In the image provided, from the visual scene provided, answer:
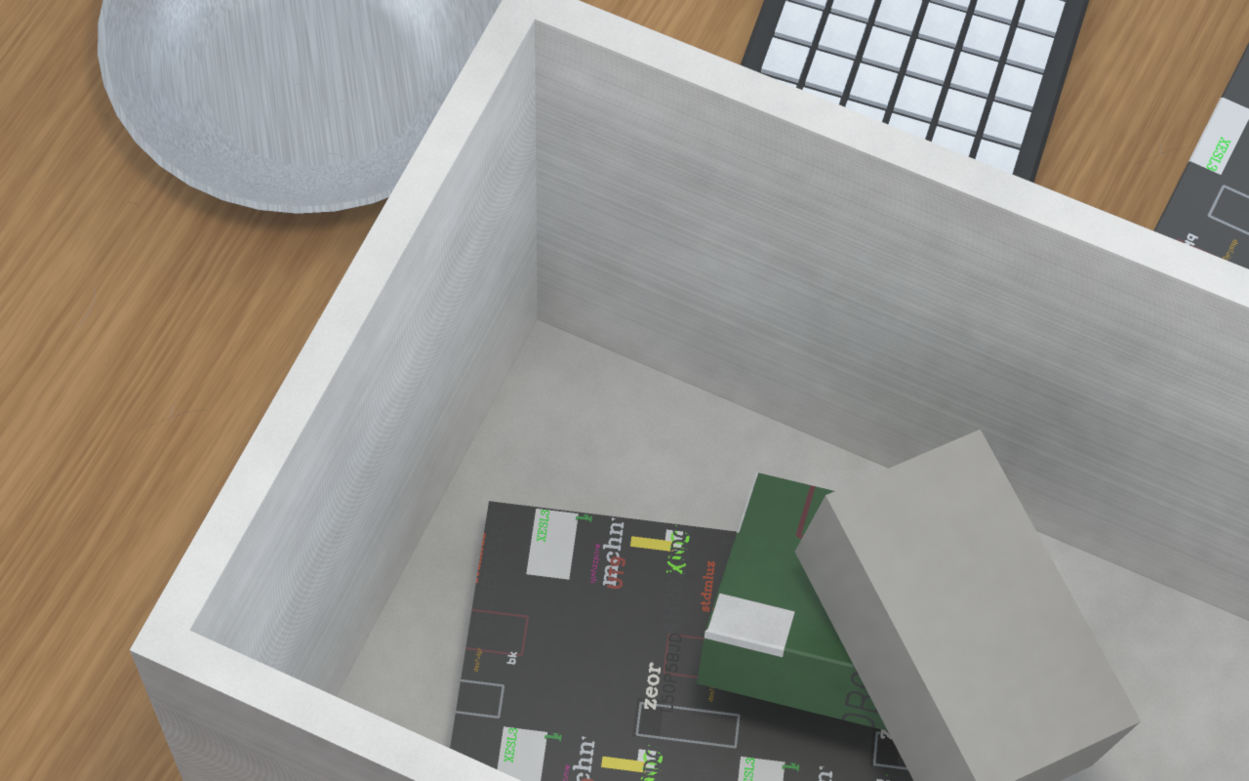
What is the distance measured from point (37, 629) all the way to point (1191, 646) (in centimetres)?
43.7

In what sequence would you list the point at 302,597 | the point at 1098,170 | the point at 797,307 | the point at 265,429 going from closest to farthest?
the point at 265,429, the point at 302,597, the point at 797,307, the point at 1098,170

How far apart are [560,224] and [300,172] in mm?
152

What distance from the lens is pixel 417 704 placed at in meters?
1.01

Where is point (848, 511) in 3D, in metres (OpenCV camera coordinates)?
(0.073, 0.039, 0.886)

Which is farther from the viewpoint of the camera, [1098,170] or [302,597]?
[1098,170]

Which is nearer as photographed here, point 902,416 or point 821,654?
point 821,654

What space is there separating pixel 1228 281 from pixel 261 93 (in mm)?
444

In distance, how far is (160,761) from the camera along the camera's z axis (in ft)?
3.29

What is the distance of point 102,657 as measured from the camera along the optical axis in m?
1.02

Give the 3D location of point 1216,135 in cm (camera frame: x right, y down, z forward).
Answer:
(23.3, -10.1, 106.8)

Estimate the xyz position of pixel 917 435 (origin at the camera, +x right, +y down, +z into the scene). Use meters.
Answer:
(0.111, 0.017, 1.022)

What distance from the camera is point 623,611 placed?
999 millimetres

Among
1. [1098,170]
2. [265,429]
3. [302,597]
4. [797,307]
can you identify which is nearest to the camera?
[265,429]

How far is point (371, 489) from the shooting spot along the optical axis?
93.3 cm

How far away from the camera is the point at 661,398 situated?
42.02 inches

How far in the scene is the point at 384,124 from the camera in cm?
111.7

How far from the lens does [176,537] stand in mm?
1040

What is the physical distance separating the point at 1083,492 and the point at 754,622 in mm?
145

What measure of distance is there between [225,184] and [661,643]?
0.859ft

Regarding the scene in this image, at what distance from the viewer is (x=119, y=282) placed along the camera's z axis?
1087 mm

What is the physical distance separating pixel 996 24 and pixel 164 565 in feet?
1.34
